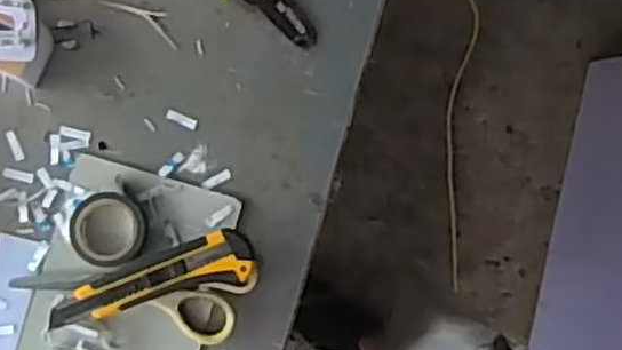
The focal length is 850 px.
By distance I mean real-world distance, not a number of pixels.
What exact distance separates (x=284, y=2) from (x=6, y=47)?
0.221 meters

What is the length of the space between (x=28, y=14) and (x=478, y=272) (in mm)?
976

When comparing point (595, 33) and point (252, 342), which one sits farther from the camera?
point (595, 33)

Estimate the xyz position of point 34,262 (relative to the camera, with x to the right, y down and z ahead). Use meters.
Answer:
(-0.220, 0.070, 0.671)

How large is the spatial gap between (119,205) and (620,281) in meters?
0.802

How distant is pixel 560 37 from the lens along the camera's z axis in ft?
4.829

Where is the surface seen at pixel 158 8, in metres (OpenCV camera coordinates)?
(-0.126, -0.137, 0.699)

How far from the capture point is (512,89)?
4.698 ft

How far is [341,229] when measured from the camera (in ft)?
4.706

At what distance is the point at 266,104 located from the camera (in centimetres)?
69.5

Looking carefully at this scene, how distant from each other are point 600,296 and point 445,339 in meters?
0.596

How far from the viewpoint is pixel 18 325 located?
0.667m

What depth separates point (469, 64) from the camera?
1.435m

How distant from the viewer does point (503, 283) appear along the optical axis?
1430 millimetres

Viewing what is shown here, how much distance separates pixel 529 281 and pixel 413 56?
441 mm

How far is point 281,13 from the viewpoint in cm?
69.5

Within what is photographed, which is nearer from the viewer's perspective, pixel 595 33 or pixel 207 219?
pixel 207 219

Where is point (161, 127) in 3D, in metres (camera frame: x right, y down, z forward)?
(-0.122, -0.039, 0.690)

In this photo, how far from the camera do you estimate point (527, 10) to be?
1471 millimetres

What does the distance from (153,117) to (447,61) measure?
0.900 m
